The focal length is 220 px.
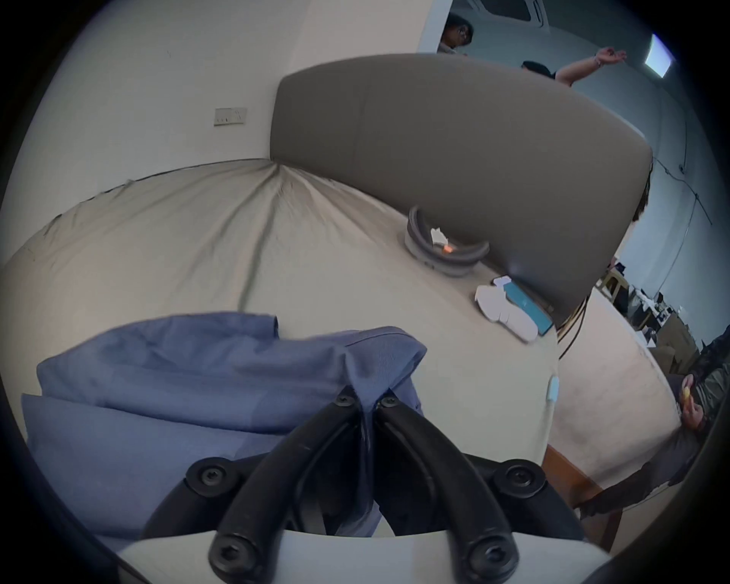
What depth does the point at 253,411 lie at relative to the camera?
0.402ft

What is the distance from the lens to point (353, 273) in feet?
1.045

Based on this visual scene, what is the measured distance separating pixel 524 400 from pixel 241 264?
428 millimetres

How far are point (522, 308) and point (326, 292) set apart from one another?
38.0 cm

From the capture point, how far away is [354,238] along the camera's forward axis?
404 mm

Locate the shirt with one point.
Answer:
(220, 380)

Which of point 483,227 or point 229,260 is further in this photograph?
point 483,227

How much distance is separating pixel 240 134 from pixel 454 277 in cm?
123.4

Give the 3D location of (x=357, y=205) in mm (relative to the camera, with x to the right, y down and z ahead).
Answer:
(-22, -240, 558)

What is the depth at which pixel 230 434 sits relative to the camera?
0.119 metres

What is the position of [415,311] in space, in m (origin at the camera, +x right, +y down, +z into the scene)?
(0.068, 0.025, 0.286)

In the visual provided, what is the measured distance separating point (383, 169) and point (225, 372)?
60.5cm

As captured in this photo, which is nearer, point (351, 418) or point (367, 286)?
point (351, 418)

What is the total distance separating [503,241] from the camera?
408 millimetres

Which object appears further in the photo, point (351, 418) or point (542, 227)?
point (542, 227)

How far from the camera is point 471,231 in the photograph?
0.453m

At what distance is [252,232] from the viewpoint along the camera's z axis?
34.7 centimetres

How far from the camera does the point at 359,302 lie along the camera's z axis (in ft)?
0.900
